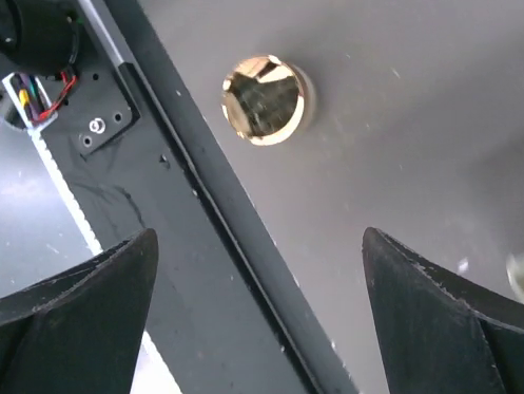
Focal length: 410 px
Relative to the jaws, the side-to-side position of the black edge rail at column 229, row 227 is 0.031 metres to the left.
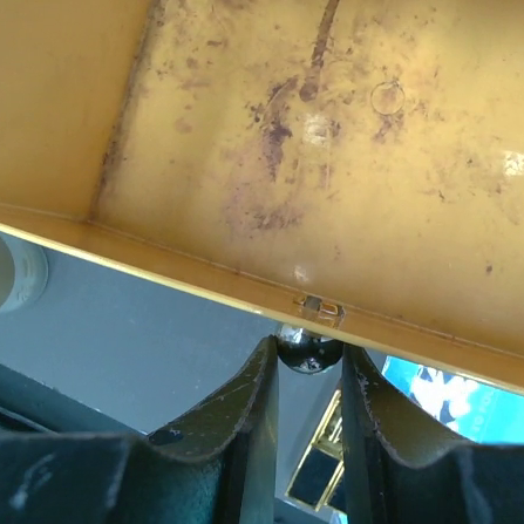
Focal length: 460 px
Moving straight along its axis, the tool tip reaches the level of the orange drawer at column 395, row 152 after 0.076 metres.
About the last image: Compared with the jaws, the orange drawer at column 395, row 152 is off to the right.
